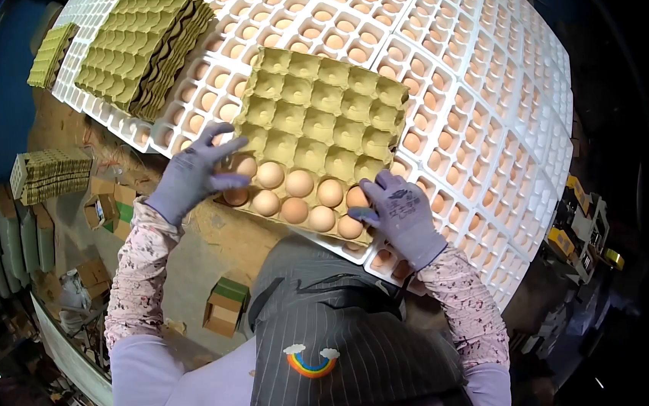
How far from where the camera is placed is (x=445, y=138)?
1.593 ft

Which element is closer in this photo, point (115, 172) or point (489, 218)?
point (489, 218)

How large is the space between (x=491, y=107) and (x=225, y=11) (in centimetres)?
68.2

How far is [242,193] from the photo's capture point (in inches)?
14.28

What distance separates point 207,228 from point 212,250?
0.488 feet

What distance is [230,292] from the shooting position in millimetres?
1298

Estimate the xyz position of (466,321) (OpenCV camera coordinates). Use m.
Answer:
(0.218, 0.173, 0.269)

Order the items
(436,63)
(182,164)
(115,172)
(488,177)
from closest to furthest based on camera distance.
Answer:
1. (182,164)
2. (436,63)
3. (488,177)
4. (115,172)

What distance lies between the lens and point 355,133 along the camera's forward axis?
382 mm

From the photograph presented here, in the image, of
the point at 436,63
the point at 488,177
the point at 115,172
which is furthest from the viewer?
the point at 115,172

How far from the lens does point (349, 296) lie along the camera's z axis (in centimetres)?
36.8

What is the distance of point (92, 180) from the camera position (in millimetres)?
853

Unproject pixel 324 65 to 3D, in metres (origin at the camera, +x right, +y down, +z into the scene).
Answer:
(0.006, -0.239, 0.357)

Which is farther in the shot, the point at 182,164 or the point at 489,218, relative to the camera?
the point at 489,218

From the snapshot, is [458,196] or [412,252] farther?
[458,196]

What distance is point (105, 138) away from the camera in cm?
121.3

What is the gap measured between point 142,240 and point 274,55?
1.202ft

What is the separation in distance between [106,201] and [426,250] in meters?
1.35

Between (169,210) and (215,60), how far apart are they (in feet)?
1.17

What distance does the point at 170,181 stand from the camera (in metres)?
0.26

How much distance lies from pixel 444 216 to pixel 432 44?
0.41m

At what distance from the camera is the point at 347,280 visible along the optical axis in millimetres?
401

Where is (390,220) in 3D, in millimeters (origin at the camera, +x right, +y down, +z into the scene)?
(87, 22, 297)
